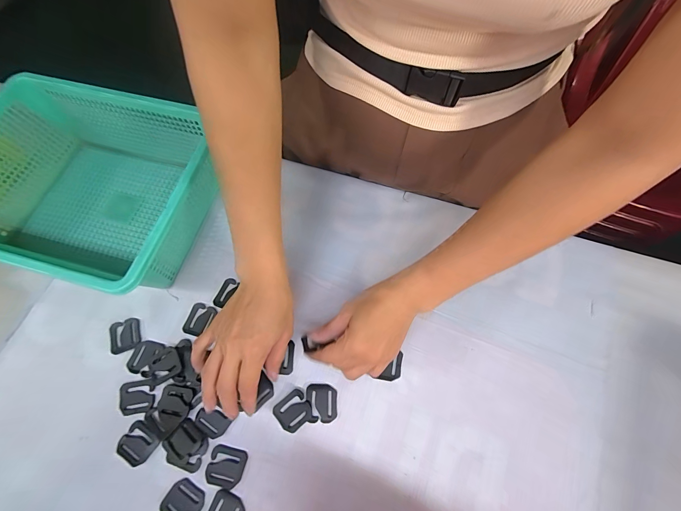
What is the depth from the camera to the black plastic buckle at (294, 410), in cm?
33.4
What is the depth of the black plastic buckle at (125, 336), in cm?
37.0
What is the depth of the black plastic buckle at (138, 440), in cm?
32.7
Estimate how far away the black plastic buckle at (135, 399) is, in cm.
34.4
